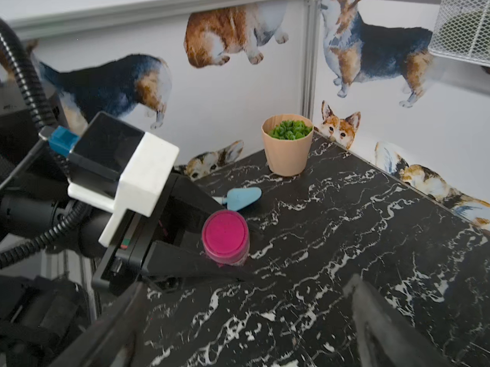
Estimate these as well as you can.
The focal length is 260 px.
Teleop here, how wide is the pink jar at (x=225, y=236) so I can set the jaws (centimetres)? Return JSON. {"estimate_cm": 3.2}
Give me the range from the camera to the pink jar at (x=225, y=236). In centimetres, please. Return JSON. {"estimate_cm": 17.5}
